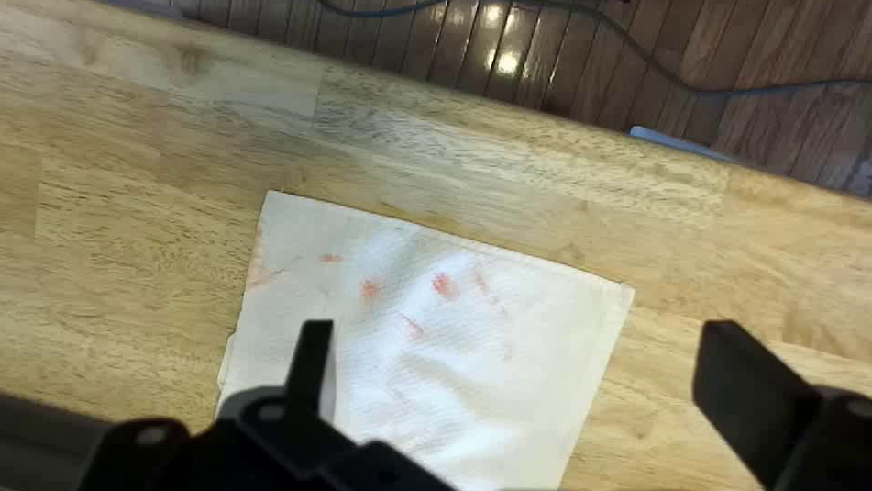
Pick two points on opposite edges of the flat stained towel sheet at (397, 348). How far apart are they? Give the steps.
Actual span ~ 27.6 cm
Opposite edges: (241, 305), (592, 402)
Span in the image = sqrt((592 - 241)**2 + (402 - 305)**2) = 364 px
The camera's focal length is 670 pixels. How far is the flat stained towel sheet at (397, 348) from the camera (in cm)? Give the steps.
Depth = focal length * actual span / span in the image = 670 * 27.6 / 364 = 50.8 cm
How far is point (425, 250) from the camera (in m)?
0.478
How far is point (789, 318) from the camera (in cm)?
49.2
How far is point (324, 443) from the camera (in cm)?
10.6
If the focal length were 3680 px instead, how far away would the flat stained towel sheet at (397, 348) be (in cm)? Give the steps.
Depth = focal length * actual span / span in the image = 3680 * 27.6 / 364 = 279.0 cm
